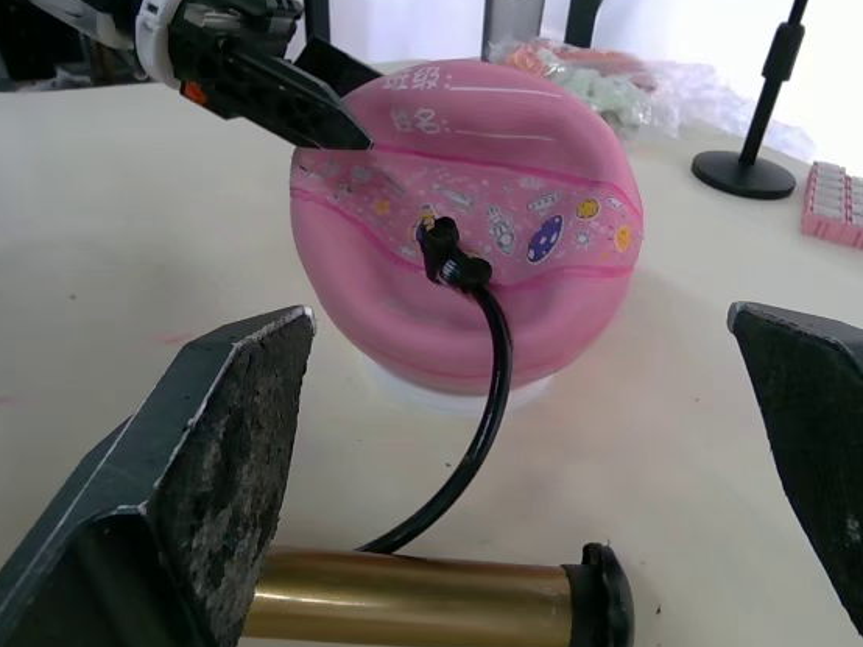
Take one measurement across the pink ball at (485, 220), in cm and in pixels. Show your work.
Actual size ≈ 14.8 cm
Edge pixels: (310, 279), (631, 172)
Apparent size = √((631 - 310)² + (279 - 172)²) = 338 px
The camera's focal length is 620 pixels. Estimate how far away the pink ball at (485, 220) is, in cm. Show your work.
Depth = focal length × actual size / apparent size = 620 × 14.8 / 338 = 27.1 cm
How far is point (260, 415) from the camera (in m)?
0.079
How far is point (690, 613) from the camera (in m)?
0.229
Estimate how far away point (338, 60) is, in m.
0.313
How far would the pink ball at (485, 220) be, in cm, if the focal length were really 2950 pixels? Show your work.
Depth = focal length × actual size / apparent size = 2950 × 14.8 / 338 = 129.2 cm
